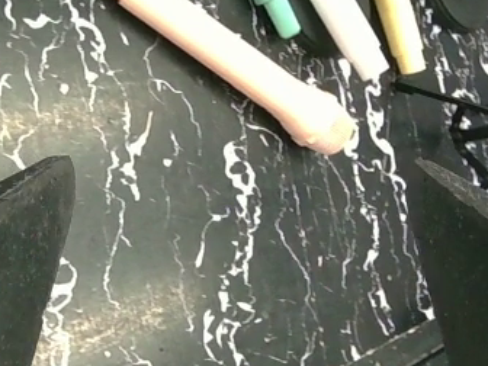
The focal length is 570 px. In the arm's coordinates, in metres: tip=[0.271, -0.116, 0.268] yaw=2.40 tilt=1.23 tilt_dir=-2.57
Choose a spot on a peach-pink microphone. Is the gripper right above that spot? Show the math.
Peach-pink microphone: at (310, 112)
Going straight down, the gripper lands at: (3, 219)
Error right in the image ≈ 0.211 m
Error up in the image ≈ 0.091 m
Image right, in the arm's axes = (cos(yaw), sin(yaw)) = (cos(2.40), sin(2.40)) = (-0.737, 0.675)
Image up, in the arm's axes = (-sin(yaw), cos(yaw)) = (-0.675, -0.737)
Move = error right × image right + error up × image up = 0.211 × (-0.737, 0.675) + 0.091 × (-0.675, -0.737) = (-0.217, 0.075) m
Goal = tip + move = (0.271, -0.116) + (-0.217, 0.075) = (0.054, -0.041) m
Distance to move = √((-0.217)² + 0.075²) = 0.230 m
Lined up (within 0.02 m)? 0.230 ≥ 0.02, so no
